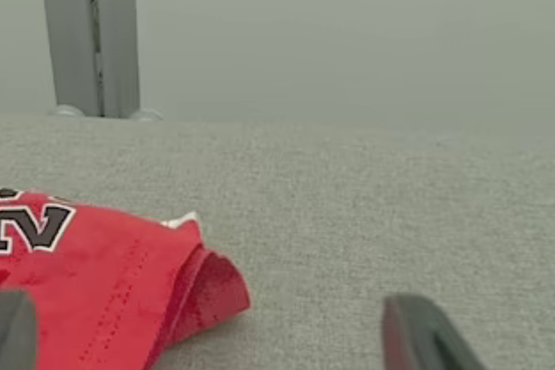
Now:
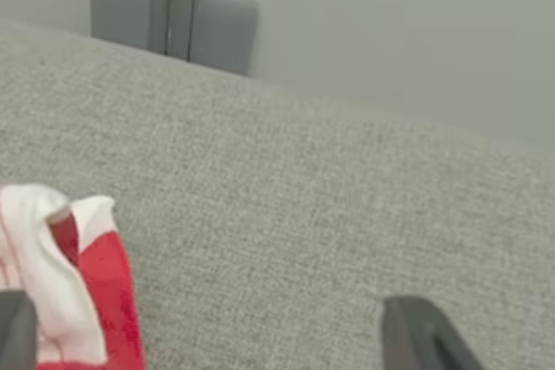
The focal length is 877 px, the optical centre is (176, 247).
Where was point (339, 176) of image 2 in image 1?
[227, 134]
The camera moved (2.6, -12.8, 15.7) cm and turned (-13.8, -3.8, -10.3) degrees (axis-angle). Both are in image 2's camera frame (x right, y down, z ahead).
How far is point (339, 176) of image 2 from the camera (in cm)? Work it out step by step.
Match in image 1: (227, 134)
Lens distortion: small
Corrected for the turn = (227, 134) rotated by (13.8, 3.8, 10.3) degrees = (331, -75)
Parallax in y = -75 - 176 = -251 px
Pixels from centre = -75 - 247 = -322 px
Depth = (focal length × move down - pixels from centre × move ahead) / parallax = (877 × (-12.8) - (-322) × 15.7) / (-251) = (-11225.6 - (-5055.4)) / (-251) = -6170.2 / (-251) = 24.6 cm
